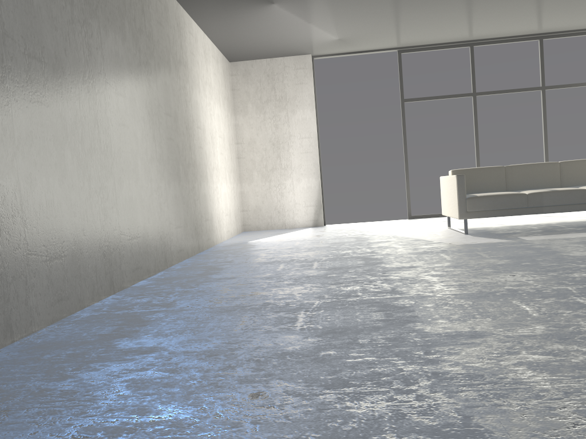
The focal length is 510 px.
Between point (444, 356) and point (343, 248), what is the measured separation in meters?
2.97

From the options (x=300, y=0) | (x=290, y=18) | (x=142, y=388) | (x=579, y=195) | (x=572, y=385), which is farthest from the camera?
(x=290, y=18)

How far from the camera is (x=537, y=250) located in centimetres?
363

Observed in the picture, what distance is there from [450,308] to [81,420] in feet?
4.96

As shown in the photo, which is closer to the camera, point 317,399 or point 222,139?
point 317,399

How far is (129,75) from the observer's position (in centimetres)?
366

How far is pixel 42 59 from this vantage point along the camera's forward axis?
256 centimetres

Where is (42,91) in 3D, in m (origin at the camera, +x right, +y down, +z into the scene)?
(-1.25, -0.64, 2.53)

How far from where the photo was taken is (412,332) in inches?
74.3

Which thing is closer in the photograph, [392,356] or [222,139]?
[392,356]

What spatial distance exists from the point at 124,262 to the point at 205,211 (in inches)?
85.0

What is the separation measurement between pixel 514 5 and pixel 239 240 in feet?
13.9

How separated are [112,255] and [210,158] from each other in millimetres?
2871

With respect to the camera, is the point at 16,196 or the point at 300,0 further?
the point at 300,0

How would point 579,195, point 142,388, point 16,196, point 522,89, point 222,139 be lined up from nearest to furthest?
point 142,388 → point 16,196 → point 579,195 → point 222,139 → point 522,89

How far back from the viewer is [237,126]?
7483mm

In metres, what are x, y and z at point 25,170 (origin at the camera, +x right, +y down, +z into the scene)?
(-1.24, -0.23, 2.35)

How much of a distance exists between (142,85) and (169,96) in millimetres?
656

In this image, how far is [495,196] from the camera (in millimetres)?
4918

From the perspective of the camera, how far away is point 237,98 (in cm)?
746

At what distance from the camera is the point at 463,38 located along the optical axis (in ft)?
23.2

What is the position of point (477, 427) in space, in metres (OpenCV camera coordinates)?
(0.41, 0.47, 1.14)

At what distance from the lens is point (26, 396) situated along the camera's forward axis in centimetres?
154
